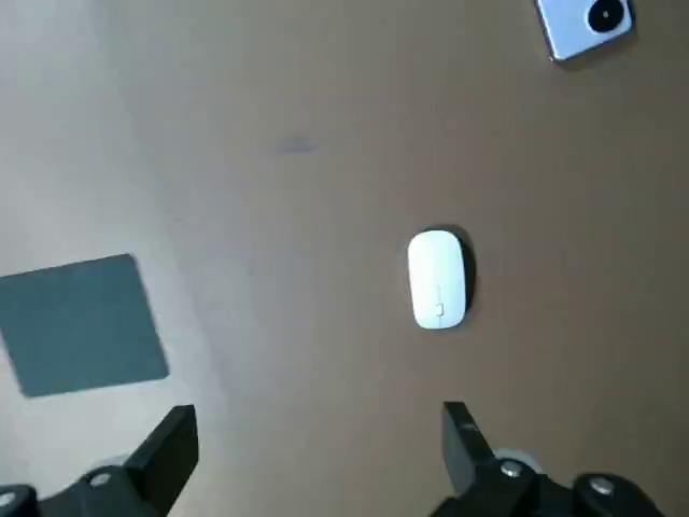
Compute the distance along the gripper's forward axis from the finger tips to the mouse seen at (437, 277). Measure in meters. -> Approximately 0.299 meters
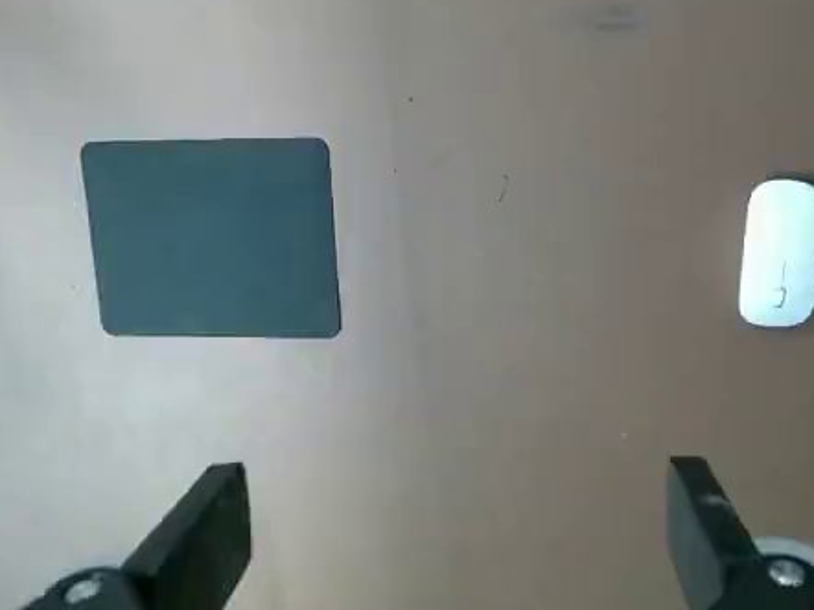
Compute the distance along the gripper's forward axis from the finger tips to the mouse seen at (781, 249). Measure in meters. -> Approximately 0.364 meters
